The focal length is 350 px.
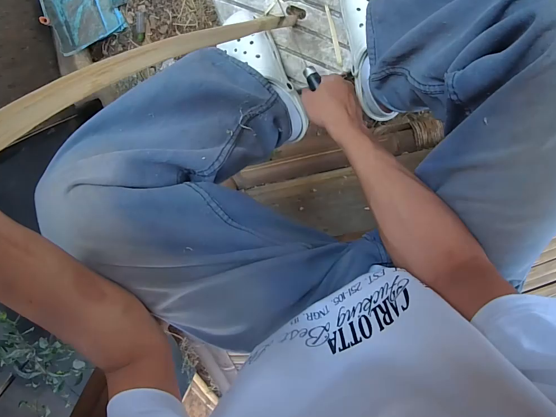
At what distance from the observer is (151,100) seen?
36.4 centimetres

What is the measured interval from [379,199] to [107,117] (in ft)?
0.98

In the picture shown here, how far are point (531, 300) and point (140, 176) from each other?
332mm

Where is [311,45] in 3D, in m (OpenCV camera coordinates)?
(0.060, -0.291, 0.568)

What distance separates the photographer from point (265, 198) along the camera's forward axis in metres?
0.91

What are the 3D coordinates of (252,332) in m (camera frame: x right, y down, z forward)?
(-0.026, 0.129, 0.343)

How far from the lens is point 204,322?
32.3 cm

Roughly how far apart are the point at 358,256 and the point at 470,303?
154mm

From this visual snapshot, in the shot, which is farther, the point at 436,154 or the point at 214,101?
the point at 214,101

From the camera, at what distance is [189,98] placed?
404 mm

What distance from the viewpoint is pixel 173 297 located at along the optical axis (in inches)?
11.75

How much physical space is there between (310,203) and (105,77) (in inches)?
29.23

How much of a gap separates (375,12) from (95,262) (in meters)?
0.45

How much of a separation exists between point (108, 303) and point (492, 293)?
0.29 meters

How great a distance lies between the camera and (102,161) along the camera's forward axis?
26.7 cm

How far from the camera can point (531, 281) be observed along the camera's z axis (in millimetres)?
457

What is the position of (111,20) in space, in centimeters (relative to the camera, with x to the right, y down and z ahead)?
(-62.0, -67.3, 101.9)

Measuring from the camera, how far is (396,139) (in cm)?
78.7

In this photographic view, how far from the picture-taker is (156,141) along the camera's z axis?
1.148ft
